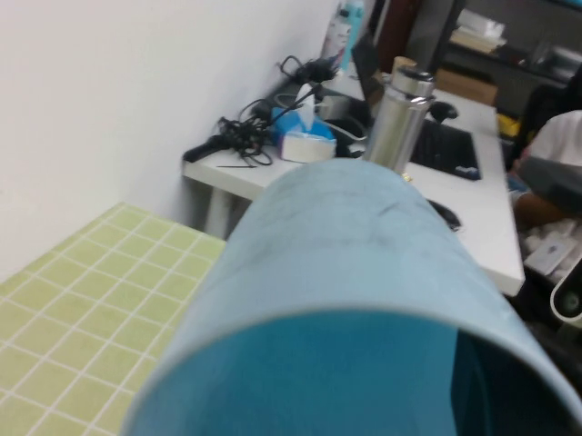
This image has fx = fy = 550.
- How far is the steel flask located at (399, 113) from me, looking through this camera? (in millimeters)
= 719
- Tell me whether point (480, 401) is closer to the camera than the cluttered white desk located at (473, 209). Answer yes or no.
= yes
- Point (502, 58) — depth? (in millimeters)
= 2021
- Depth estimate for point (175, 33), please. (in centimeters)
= 64.8
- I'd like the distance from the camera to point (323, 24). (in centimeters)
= 112.7
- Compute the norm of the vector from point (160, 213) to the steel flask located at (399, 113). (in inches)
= 14.2
